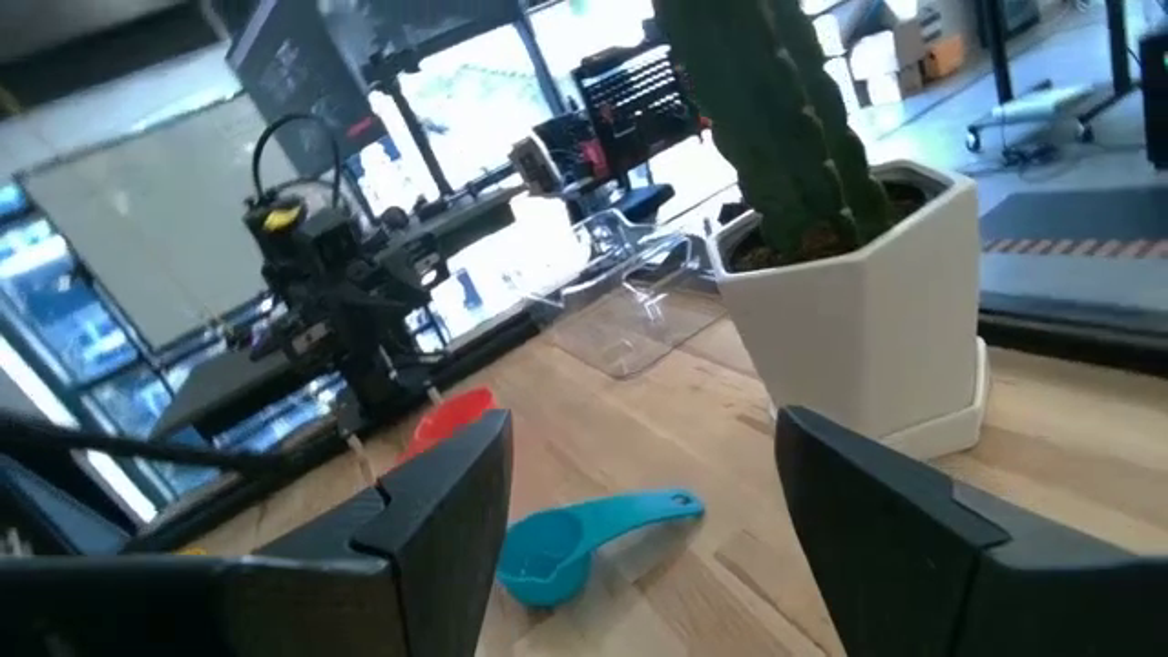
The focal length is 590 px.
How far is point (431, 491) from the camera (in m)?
0.070
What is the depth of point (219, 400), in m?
0.995
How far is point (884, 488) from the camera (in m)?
0.074
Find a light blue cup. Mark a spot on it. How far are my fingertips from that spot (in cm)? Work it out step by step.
Where the fingertips would meet: pixel (651, 431), depth ≈ 10.9 cm
Light blue cup: pixel (553, 539), depth ≈ 37.8 cm
Forward = object depth - fingertip depth = 37.8 - 10.9 = 26.9 cm
Right of the fingertips ≈ -3.6 cm
Down from the fingertips ≈ 11.5 cm
Distance = √(forward² + right² + down²) = √(26.9² + (-3.6)² + 11.5²) = 29.5 cm
